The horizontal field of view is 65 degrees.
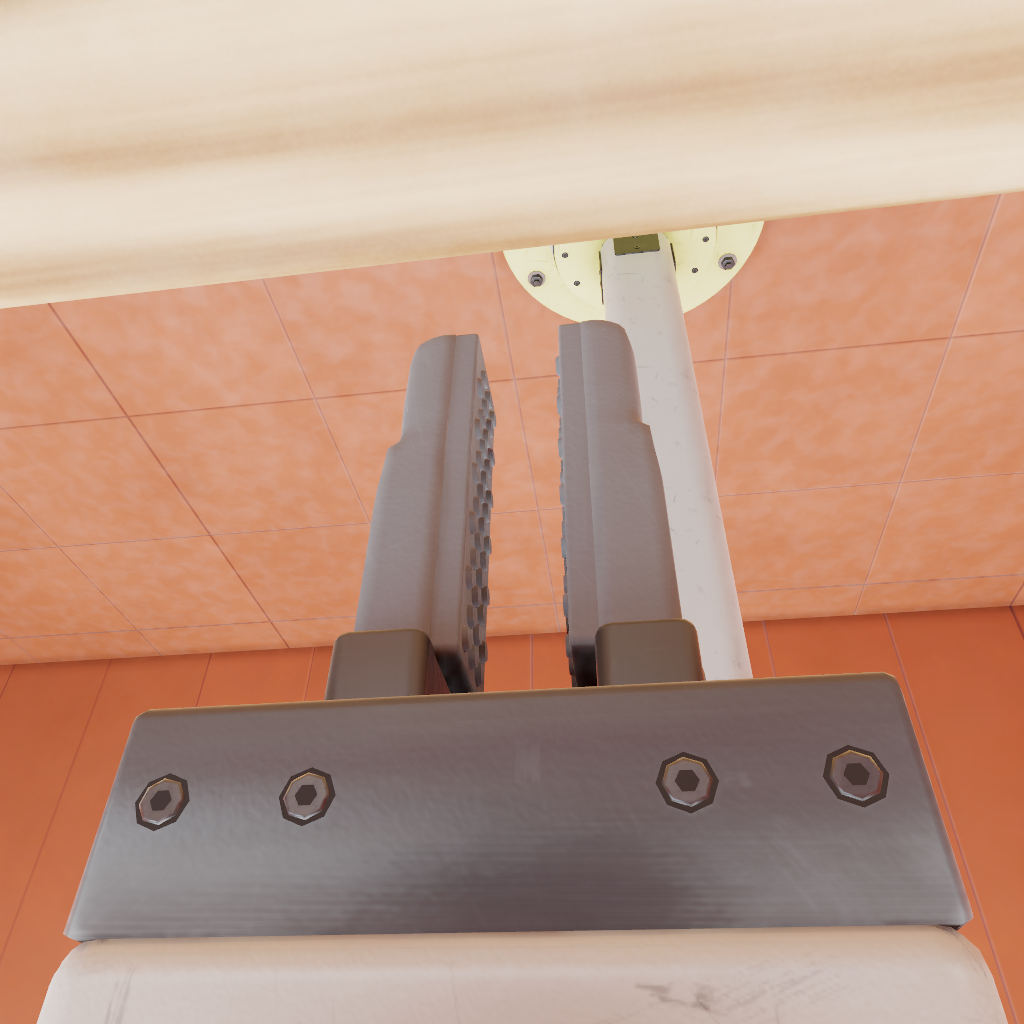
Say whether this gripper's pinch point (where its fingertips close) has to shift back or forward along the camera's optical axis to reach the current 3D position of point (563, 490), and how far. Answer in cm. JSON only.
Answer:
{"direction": "back", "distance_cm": 2.5}

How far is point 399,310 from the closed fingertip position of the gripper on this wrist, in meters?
1.19

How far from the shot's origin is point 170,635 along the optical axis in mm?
2047

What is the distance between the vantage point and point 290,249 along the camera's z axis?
0.27 metres

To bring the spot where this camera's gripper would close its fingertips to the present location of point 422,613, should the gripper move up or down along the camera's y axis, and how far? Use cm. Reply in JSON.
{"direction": "down", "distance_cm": 3.4}

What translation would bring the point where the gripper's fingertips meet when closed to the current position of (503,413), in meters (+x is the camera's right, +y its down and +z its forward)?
(-0.017, -0.151, 1.304)

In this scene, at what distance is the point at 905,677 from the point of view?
1809 mm

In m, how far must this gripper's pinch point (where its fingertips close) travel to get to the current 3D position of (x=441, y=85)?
0.14

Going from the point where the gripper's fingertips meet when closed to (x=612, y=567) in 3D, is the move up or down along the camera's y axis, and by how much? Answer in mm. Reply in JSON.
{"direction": "down", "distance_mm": 29}

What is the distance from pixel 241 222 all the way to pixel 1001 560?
1.88m

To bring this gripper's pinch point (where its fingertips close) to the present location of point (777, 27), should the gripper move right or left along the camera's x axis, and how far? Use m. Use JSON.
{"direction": "right", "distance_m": 0.070}

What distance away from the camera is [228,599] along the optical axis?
1914 millimetres

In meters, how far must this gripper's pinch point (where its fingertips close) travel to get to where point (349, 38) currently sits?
0.15

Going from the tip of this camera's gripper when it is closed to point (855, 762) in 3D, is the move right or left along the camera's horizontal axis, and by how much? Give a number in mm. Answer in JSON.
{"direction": "right", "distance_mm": 25}

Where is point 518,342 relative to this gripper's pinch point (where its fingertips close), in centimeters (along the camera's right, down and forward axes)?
(0.8, -25.1, 118.1)

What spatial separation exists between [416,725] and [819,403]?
1.45 m

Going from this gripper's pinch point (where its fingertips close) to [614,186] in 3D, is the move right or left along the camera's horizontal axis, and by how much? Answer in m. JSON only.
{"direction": "right", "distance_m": 0.030}

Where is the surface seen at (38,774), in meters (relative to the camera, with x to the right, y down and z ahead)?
(-1.145, 0.635, 1.958)

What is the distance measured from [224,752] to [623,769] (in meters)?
0.04

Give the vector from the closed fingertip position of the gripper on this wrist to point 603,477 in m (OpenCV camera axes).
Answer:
(0.009, 0.018, -0.029)
